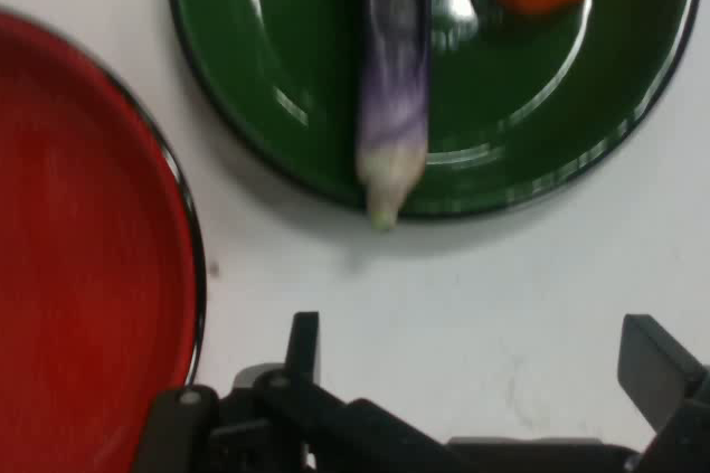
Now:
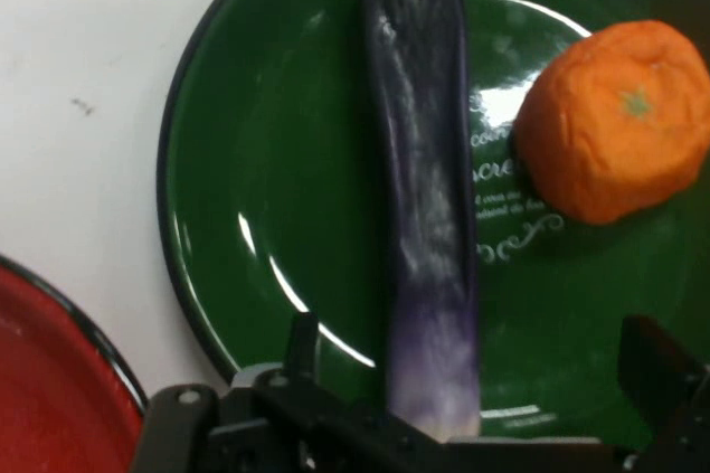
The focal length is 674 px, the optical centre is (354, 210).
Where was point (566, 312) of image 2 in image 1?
[499, 86]
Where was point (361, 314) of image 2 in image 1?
[335, 84]
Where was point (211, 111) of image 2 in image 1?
out of view
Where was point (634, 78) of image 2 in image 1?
out of view
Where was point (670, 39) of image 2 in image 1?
out of view
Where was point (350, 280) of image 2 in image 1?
[327, 55]
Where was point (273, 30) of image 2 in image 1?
out of view
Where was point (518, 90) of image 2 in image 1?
out of view
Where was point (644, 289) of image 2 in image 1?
[562, 68]
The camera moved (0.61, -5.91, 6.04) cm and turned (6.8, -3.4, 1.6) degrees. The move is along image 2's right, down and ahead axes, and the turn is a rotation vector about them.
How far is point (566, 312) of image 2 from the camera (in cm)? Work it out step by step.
Match in image 1: (499, 86)
Lens distortion: small
Corrected for the turn = (499, 86) rotated by (-6.8, 3.4, -1.6) degrees = (537, 162)
Disparity in y = 162 − 312 = -150 px
Pixels from centre = 162 − 210 = -48 px
Depth = (focal length × move down − pixels from centre × move ahead) ÷ disparity = (674 × (-5.91) − (-48) × 6.04) ÷ (-150) = (-3983.34 − (-289.92)) ÷ (-150) = -3693.42 ÷ (-150) = 24.6 cm
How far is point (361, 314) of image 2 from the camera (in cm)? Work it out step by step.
Match in image 1: (335, 84)
Lens distortion: small
Corrected for the turn = (335, 84) rotated by (-6.8, 3.4, -1.6) degrees = (373, 165)
Disparity in y = 165 − 314 = -149 px
Pixels from centre = 165 − 210 = -45 px
Depth = (focal length × move down − pixels from centre × move ahead) ÷ disparity = (674 × (-5.91) − (-45) × 6.04) ÷ (-149) = (-3983.34 − (-271.8)) ÷ (-149) = -3711.54 ÷ (-149) = 24.9 cm
